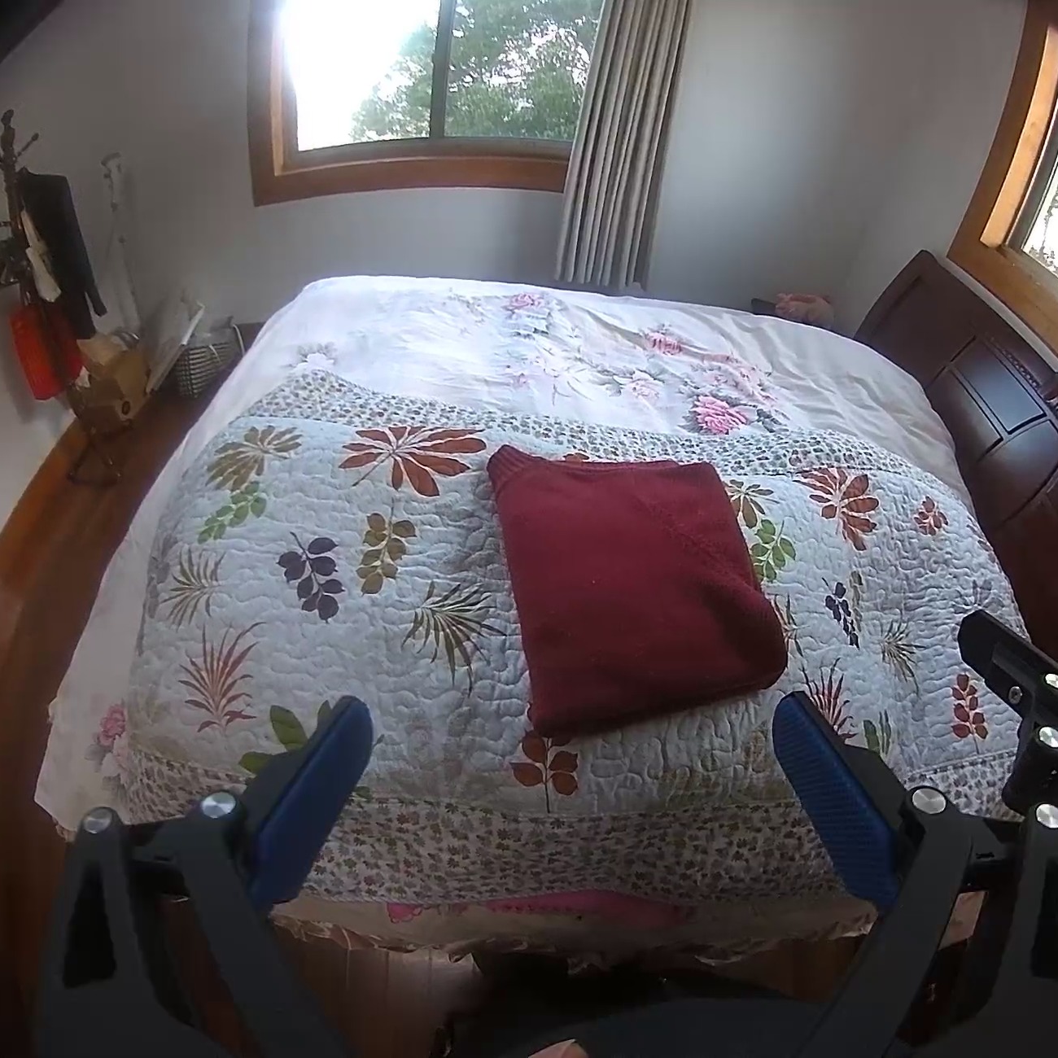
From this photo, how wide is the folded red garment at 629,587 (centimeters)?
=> Approximately 22.6cm.
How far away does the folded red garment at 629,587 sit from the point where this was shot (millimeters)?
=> I'd say 433mm.
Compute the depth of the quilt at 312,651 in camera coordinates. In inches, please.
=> About 16.5in.
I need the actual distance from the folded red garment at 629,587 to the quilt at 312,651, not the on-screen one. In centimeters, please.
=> About 30.1cm, straight-line.
